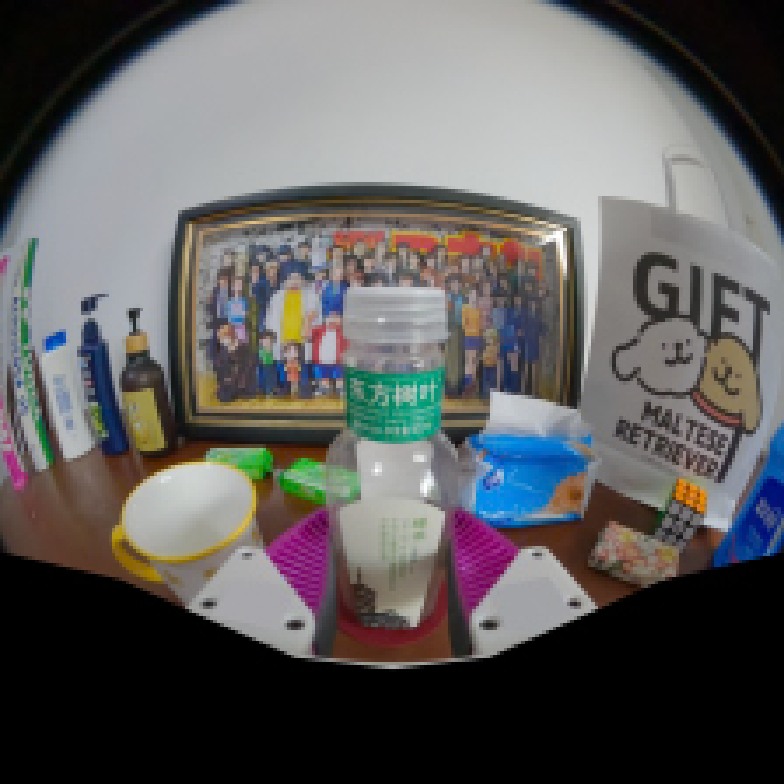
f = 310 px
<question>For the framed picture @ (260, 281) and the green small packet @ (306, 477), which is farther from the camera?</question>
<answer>the framed picture</answer>
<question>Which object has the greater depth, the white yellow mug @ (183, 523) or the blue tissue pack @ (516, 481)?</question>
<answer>the blue tissue pack</answer>
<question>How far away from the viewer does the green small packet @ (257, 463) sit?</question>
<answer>313mm</answer>
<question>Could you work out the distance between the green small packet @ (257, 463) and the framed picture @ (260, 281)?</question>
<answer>229mm</answer>
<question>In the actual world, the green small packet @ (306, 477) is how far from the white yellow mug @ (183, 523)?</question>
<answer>141mm</answer>
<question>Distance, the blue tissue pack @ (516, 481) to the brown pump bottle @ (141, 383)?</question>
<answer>435mm</answer>
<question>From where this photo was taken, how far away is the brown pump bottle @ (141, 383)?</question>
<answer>282mm</answer>
